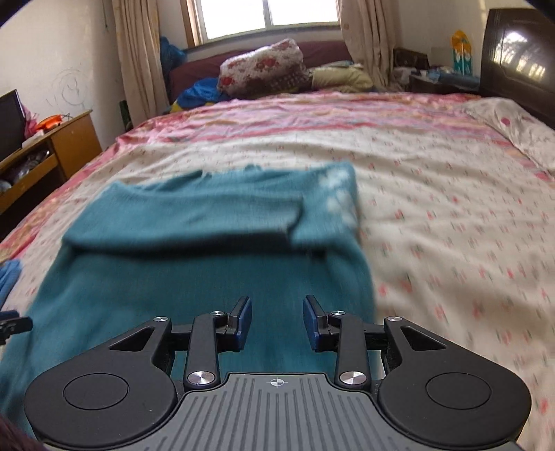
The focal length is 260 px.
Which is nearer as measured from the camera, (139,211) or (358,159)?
(139,211)

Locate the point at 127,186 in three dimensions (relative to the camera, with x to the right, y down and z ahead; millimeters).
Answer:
(-262, -93, 392)

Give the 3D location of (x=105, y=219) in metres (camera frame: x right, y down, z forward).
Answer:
(-0.258, -0.030, 0.324)

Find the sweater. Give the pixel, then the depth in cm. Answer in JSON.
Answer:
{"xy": [207, 295], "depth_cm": 22.9}

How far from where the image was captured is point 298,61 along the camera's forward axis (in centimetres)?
142.1

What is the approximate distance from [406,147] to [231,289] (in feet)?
1.55

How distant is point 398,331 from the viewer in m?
0.08

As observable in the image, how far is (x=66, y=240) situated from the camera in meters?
0.29

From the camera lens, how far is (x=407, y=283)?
0.711 feet

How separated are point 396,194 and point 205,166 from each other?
0.38m

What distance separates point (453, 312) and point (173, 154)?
66.1cm

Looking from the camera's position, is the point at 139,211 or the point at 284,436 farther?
the point at 139,211

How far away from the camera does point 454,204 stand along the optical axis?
305 mm

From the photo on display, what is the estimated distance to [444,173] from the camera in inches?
15.14

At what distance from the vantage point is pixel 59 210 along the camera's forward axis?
500mm

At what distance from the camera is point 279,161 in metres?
0.47

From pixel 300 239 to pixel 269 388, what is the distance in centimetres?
19.5

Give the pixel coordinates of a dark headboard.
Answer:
[520, 58]

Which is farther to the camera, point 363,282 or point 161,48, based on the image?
point 161,48
